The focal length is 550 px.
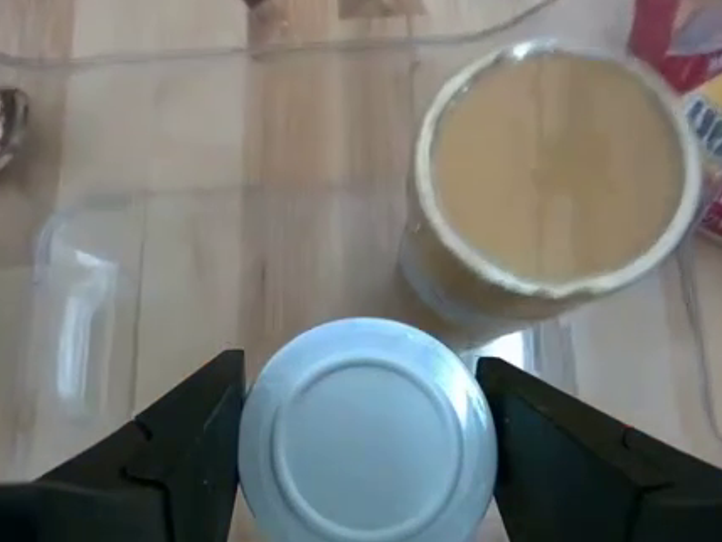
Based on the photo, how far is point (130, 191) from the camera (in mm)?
242

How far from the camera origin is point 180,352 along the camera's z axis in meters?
0.226

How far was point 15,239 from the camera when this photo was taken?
0.237 m

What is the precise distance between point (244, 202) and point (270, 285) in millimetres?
40

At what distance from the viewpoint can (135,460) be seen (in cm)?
6.1

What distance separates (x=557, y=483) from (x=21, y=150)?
0.267 m

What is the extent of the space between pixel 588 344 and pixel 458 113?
0.138 metres

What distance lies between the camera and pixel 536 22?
0.847 ft

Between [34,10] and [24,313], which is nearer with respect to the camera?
[24,313]

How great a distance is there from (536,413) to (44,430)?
215 millimetres

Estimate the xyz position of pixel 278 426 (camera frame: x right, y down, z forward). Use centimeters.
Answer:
(-1.4, 2.5, 8.8)

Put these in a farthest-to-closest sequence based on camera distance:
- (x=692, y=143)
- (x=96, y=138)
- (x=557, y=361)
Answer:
(x=96, y=138) → (x=557, y=361) → (x=692, y=143)

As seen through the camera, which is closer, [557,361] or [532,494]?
[532,494]

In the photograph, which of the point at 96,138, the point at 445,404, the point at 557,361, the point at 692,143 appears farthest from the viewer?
the point at 96,138

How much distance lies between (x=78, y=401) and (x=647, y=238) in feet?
0.709

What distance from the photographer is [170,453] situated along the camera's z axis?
0.063 meters

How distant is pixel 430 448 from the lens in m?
0.088

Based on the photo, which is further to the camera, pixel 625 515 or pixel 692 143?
pixel 692 143

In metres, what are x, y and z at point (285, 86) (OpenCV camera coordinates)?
(-0.036, -0.085, 0.253)

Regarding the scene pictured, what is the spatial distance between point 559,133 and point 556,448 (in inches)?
2.88

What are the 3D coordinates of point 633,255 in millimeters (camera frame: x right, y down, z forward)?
(55, -3, 116)

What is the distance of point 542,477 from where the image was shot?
80 mm

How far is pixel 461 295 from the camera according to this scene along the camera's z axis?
13.3 centimetres
